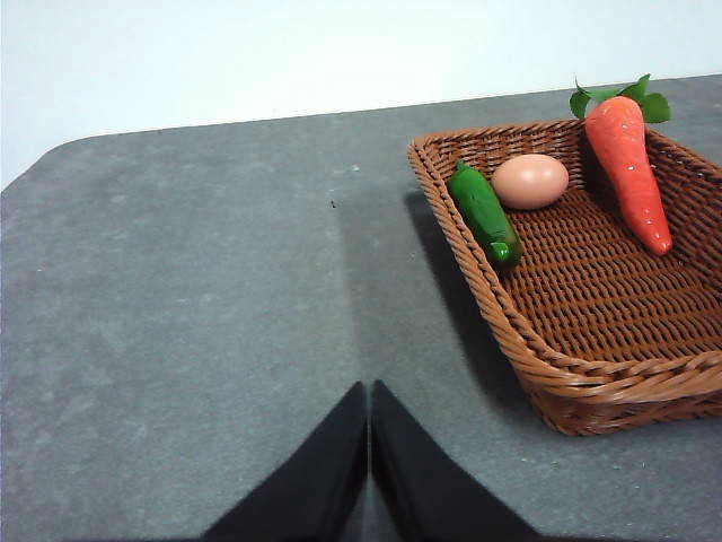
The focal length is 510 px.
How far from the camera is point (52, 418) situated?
28.0 cm

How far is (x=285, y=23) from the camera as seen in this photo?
2.126 ft

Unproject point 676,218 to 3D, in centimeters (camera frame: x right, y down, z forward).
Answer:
(21.6, -3.8, 36.3)

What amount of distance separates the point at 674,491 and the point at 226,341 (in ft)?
0.82

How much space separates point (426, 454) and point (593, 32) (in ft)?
2.55

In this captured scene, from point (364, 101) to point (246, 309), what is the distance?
1.505ft

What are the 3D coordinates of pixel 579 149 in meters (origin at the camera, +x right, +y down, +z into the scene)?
(0.182, -0.106, 0.446)

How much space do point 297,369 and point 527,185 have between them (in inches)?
8.93

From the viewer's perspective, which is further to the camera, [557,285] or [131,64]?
[131,64]

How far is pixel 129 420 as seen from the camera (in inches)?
10.87

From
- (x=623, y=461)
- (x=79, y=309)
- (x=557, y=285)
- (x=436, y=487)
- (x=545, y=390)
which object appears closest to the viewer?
(x=436, y=487)

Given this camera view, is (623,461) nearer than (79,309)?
Yes

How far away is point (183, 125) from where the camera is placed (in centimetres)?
70.1

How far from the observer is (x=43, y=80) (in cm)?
64.3

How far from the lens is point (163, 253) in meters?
0.42

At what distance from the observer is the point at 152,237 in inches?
17.52

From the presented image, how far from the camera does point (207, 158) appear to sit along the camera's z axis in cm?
59.8
